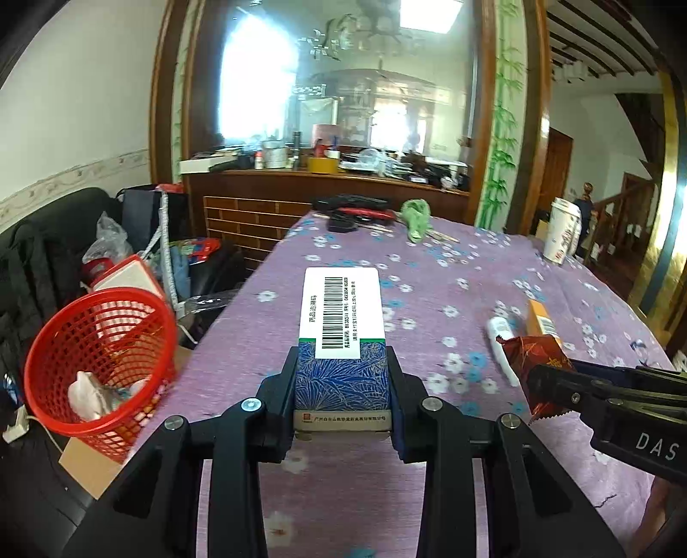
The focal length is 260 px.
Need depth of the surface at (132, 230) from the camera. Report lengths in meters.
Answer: It's 0.804 m away.
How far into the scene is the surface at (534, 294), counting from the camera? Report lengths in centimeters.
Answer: It's 41.2 cm away.
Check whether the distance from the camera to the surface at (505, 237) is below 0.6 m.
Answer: No.
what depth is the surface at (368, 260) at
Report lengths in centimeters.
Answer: The depth is 46.2 cm.
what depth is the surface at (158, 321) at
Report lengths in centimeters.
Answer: Somewhere near 24.5 cm.
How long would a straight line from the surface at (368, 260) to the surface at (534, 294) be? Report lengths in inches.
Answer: I'd say 13.2 in.
